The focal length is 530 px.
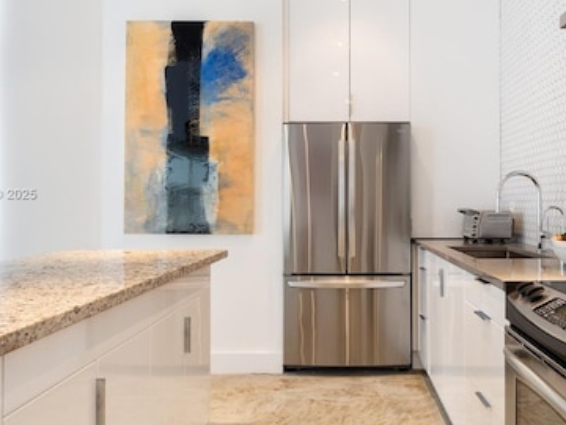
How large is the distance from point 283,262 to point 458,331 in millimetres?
1557

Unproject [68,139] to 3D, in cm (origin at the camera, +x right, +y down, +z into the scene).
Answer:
(-148, -51, 388)

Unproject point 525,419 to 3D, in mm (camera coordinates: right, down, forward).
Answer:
(699, 593, 1483)

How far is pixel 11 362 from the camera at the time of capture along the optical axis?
41.0 inches

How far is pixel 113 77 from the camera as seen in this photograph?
3.89 metres

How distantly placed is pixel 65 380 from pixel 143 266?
2.47ft

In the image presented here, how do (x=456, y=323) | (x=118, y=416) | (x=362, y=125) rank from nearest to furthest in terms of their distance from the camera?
(x=118, y=416)
(x=456, y=323)
(x=362, y=125)

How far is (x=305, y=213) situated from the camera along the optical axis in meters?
3.58

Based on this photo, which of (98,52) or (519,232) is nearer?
(519,232)

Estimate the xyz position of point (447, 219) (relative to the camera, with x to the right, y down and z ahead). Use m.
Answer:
(1.18, 0.05, 3.70)

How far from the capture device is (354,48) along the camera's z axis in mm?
3734

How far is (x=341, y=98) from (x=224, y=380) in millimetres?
2090

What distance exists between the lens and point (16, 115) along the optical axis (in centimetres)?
382

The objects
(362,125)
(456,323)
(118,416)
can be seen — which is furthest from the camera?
(362,125)

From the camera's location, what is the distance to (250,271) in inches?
150

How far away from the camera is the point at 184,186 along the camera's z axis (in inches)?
149

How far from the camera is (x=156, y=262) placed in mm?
2147

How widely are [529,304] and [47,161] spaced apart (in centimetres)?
339

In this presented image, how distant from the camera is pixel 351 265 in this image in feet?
11.7

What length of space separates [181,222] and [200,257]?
1433 mm

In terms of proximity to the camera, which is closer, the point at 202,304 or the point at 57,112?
the point at 202,304

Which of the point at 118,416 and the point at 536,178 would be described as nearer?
the point at 118,416

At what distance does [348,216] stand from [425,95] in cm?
106
